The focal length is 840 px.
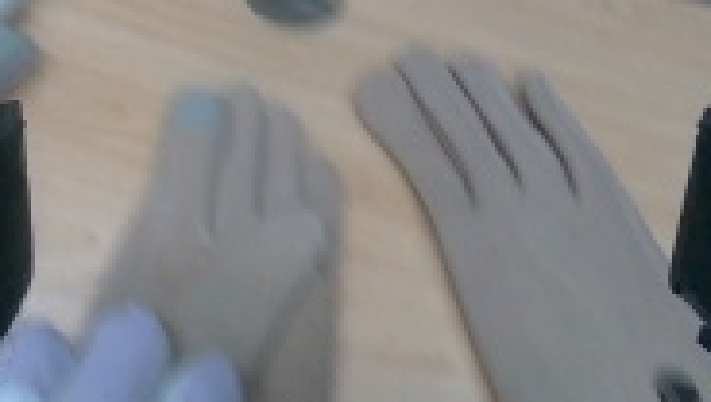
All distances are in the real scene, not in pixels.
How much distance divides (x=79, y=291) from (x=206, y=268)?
46mm

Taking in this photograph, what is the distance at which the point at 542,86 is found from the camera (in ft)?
1.211

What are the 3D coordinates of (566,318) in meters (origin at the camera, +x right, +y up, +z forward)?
(0.072, -0.040, 0.305)

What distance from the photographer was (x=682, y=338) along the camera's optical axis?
1.018ft

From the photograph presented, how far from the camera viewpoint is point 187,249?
1.001 feet

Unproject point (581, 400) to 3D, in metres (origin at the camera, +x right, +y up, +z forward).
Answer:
(0.073, -0.064, 0.291)

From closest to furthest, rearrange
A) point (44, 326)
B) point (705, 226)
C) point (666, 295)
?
1. point (705, 226)
2. point (44, 326)
3. point (666, 295)

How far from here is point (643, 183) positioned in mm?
369

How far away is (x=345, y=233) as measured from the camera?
1.079ft

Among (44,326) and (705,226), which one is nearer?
(705,226)

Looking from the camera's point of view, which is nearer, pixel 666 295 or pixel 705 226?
pixel 705 226

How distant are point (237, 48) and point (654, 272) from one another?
197 mm

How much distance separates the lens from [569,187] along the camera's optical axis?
13.23 inches

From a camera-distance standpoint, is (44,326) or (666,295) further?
(666,295)

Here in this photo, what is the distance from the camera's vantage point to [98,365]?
9.49 inches

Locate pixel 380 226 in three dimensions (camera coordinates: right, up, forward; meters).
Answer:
(0.009, -0.009, 0.334)

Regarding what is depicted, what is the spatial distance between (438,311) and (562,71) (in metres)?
0.149

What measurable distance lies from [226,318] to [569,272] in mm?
124

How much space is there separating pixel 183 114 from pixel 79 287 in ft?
0.271

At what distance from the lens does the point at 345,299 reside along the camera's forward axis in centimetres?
31.2

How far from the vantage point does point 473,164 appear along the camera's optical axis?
33.8cm

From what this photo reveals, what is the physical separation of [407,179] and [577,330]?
8.9cm

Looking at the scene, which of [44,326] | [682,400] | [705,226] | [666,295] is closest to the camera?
[705,226]
